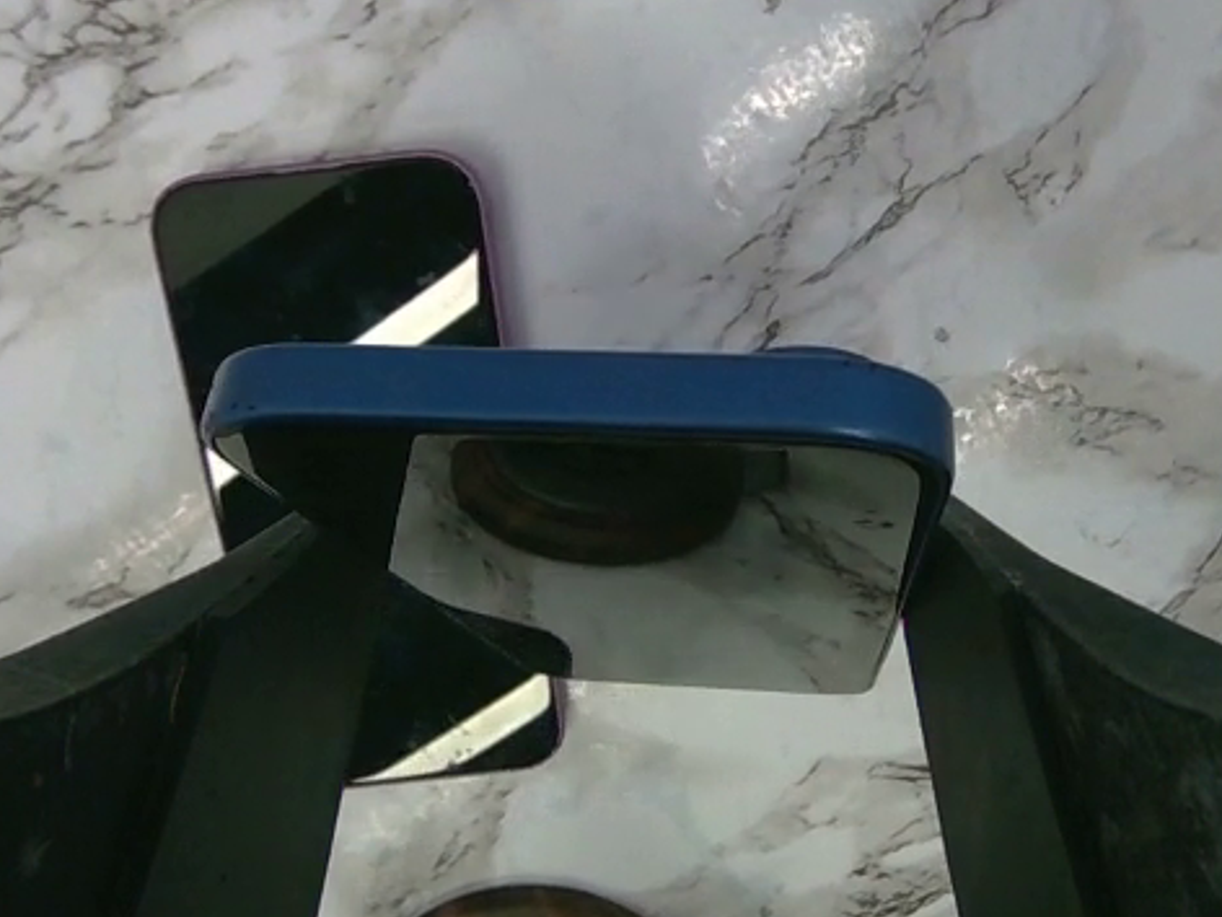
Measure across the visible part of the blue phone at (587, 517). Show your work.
Real size ≈ 7.1 cm
Endpoints: (303, 515), (934, 521)
Apparent size = √((934 − 303)² + (521 − 515)²) = 631 px
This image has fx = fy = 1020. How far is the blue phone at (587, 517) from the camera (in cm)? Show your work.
Distance = focal length × real size / apparent size = 1020 × 7.1 / 631 = 11.5 cm
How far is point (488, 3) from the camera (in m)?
0.214
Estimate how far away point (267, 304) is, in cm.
21.7
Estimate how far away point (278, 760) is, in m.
0.107
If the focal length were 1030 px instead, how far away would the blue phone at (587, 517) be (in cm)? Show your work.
Distance = focal length × real size / apparent size = 1030 × 7.1 / 631 = 11.6 cm
